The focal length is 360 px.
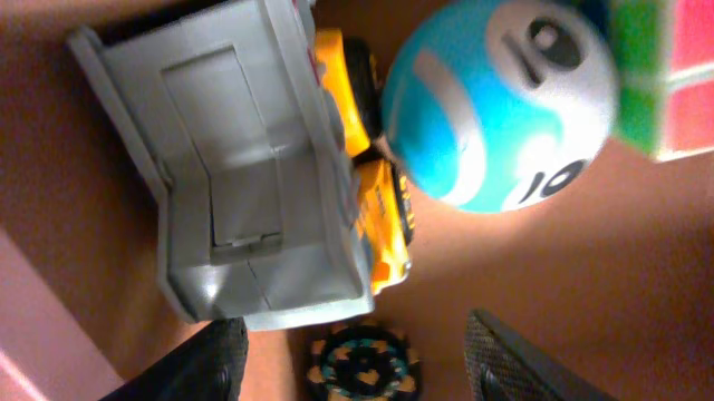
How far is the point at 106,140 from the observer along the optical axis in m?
0.085

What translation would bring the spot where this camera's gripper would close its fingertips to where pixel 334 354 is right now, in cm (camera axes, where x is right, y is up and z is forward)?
(-1.0, -3.9, 7.5)

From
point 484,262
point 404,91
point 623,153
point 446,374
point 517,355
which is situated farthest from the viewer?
point 446,374

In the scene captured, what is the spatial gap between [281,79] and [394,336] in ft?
0.468

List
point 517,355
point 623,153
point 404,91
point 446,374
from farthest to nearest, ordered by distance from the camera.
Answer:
point 446,374
point 623,153
point 404,91
point 517,355

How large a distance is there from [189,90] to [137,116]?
1.4cm

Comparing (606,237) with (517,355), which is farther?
(606,237)

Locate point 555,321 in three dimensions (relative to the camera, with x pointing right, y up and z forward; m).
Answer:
(0.095, -0.058, 0.173)

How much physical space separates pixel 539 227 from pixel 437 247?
43mm

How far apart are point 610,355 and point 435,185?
15.7cm

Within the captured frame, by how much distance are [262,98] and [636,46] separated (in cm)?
8.0

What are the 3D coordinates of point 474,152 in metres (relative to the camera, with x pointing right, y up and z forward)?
(0.026, 0.011, 0.081)

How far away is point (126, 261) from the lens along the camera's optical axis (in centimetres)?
8.5

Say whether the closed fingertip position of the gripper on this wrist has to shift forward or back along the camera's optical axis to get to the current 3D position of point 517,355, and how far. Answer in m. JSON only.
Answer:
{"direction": "back", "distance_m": 0.028}

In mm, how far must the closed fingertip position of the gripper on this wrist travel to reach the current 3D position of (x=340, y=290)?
21

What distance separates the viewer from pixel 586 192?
0.144 metres

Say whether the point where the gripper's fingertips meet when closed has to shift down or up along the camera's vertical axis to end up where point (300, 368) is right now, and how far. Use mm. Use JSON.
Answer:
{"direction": "down", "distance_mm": 42}

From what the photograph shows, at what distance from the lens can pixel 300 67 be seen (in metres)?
0.072

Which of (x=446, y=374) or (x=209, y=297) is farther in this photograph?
(x=446, y=374)

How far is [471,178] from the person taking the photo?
8.6cm

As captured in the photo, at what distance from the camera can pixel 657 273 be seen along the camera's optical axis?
157 mm

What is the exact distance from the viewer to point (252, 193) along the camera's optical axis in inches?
3.23

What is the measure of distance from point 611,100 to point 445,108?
38mm

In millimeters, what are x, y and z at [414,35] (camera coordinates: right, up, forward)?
(14, 40, 86)

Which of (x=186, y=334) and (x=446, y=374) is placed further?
(x=446, y=374)

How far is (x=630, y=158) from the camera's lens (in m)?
0.136

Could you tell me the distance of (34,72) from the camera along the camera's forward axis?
7.0 centimetres
